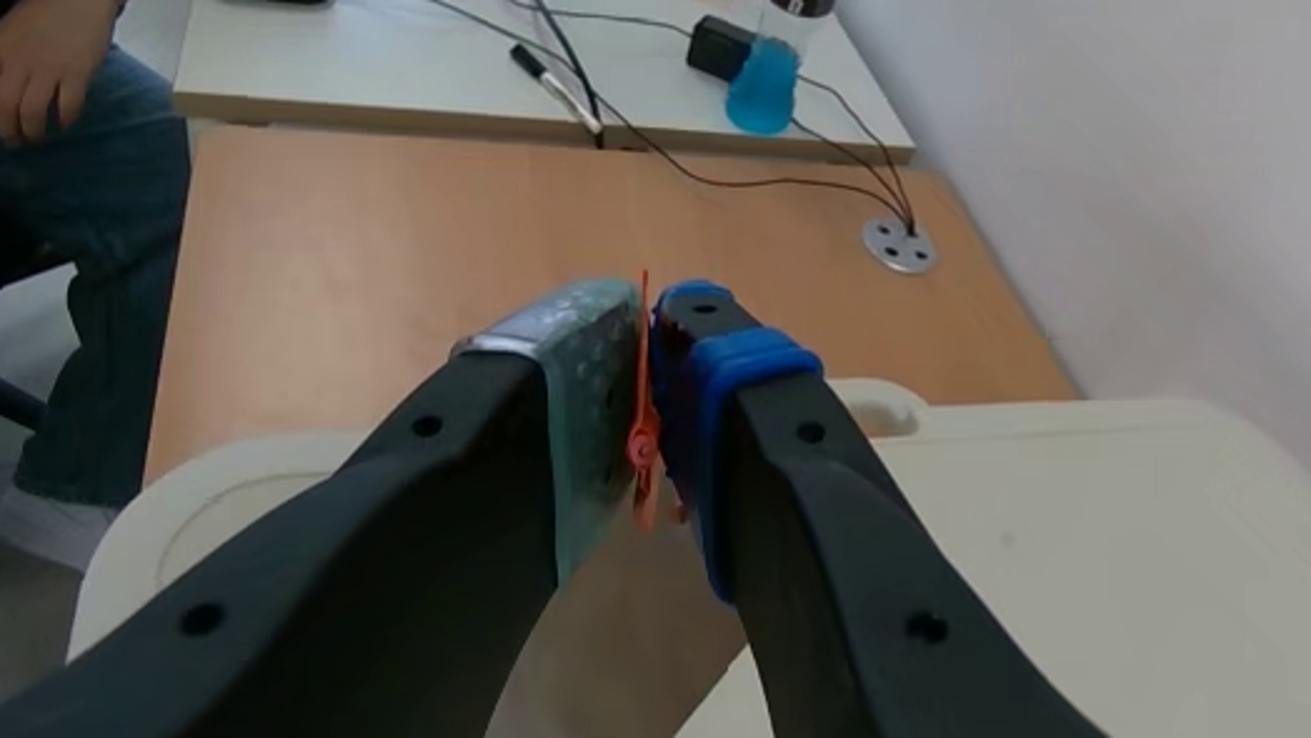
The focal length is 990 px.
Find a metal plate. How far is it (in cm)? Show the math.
Position in the image: (904, 251)
Edges: (864, 235), (936, 257)
Size in the image = √((936 - 864)² + (257 - 235)²) = 75 px
Actual size ≈ 7.0 cm
Distance from the camera = focal length × actual size / size in the image = 990 × 7.0 / 75 = 92.4 cm
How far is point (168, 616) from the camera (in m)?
0.063
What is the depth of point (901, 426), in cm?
45.4
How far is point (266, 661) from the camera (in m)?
0.061
